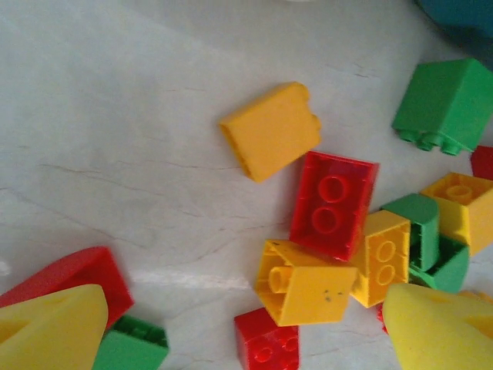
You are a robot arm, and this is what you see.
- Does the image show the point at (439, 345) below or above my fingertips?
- below
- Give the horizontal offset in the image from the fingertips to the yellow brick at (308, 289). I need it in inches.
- 1.2 inches right
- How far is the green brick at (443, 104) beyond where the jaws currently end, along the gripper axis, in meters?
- 0.086 meters
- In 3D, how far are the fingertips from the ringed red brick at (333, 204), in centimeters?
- 7.5 centimeters
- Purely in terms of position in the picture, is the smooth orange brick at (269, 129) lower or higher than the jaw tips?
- higher
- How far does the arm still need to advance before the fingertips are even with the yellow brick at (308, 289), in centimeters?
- 3.9 centimeters
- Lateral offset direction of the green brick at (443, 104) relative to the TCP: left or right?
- right
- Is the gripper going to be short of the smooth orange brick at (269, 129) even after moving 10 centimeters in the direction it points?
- no
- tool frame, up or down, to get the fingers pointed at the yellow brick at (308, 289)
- down
